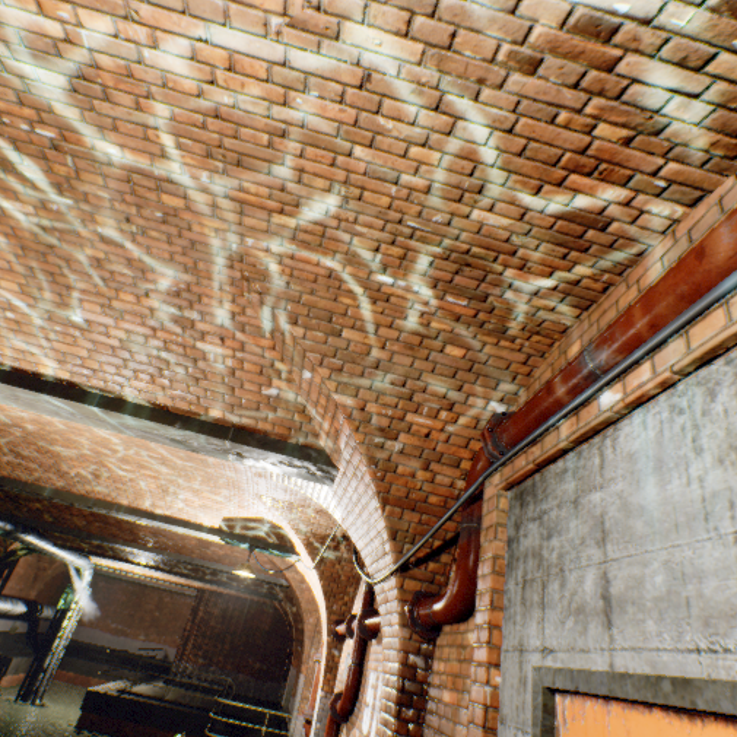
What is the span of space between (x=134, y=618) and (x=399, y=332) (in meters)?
32.8

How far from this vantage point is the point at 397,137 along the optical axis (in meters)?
2.13

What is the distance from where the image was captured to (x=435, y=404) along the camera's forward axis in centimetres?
351

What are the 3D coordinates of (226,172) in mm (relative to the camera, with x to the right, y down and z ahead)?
(-729, -987, 2456)

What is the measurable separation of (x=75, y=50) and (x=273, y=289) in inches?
57.4

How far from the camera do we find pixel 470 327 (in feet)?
10.1

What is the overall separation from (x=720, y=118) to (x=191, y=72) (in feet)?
6.67

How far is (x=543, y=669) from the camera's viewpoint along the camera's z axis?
1.97 meters

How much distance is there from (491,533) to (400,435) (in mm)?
1082

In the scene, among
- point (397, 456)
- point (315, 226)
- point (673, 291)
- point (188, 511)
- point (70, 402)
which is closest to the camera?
point (673, 291)

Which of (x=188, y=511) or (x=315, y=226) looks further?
(x=188, y=511)

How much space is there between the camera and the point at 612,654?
1662 millimetres

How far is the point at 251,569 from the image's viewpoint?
828 cm

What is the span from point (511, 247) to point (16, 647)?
30.1 metres

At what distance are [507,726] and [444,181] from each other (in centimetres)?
263

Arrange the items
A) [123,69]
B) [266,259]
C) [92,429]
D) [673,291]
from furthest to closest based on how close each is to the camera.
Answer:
1. [92,429]
2. [266,259]
3. [123,69]
4. [673,291]

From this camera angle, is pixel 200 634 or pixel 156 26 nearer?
pixel 156 26

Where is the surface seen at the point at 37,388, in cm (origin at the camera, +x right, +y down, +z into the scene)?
(-303, 20, 415)

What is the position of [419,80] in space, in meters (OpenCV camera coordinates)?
(0.19, -1.09, 1.90)

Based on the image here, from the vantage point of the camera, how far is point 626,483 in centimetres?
188

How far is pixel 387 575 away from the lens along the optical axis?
12.6 feet

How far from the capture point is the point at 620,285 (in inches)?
100.0

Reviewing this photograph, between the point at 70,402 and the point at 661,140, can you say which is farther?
the point at 70,402
